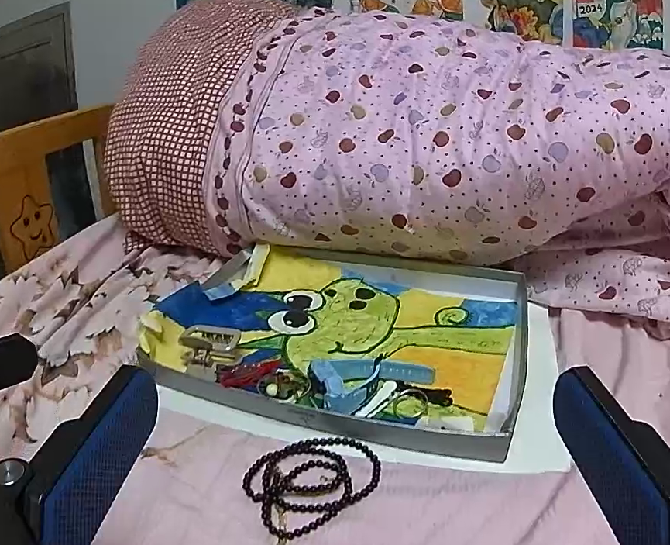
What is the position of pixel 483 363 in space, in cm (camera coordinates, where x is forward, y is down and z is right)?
(43.6, 8.8, 14.1)

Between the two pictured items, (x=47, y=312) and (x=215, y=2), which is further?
(x=215, y=2)

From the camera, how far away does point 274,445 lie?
36.8cm

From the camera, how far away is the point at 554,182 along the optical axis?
412mm

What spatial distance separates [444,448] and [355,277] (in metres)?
0.28

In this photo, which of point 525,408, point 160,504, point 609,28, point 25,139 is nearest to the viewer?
point 160,504

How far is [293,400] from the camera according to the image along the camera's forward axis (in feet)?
1.32

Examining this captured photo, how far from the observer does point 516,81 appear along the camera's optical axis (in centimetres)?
48.7

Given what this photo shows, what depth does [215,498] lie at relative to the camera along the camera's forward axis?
0.32 metres

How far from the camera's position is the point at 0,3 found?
1335mm

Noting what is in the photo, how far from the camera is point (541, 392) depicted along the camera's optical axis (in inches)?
15.45

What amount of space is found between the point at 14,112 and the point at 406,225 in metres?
1.81

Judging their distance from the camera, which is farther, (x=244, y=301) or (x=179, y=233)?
(x=179, y=233)

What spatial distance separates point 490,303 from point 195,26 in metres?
0.62

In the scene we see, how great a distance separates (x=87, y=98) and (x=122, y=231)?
999 mm

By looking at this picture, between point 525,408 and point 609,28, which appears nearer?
point 525,408

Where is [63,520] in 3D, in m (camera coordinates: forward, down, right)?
(0.067, 0.045, -0.048)

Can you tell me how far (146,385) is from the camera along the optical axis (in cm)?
10.3

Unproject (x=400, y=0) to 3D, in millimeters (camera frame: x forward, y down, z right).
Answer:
(1047, -679, 159)

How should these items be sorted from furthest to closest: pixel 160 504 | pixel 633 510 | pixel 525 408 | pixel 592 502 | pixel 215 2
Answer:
pixel 215 2
pixel 525 408
pixel 160 504
pixel 592 502
pixel 633 510

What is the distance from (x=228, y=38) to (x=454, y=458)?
638mm

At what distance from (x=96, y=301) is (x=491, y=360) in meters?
0.46

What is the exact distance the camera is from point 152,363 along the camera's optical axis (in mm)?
419
